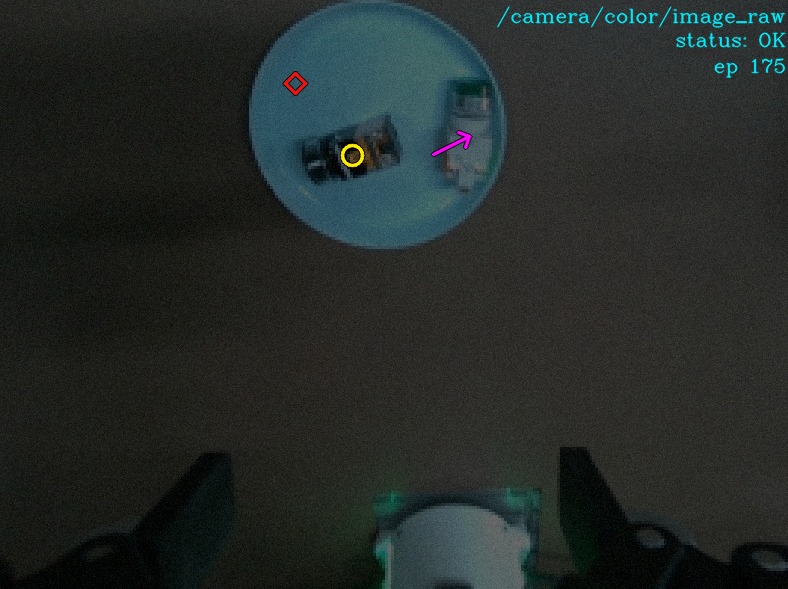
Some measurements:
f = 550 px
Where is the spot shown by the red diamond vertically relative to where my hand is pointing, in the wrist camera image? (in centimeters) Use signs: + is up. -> 16.4
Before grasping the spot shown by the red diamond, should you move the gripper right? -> No
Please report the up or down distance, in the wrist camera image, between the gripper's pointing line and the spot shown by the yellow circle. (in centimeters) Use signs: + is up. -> 11.1
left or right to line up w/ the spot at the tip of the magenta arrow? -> right
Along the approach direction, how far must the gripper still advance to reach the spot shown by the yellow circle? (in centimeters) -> 23.6
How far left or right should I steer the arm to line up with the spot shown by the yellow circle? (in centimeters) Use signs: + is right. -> -4.8
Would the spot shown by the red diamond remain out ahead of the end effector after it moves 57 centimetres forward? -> No
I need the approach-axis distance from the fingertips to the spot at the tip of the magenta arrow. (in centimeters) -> 23.2
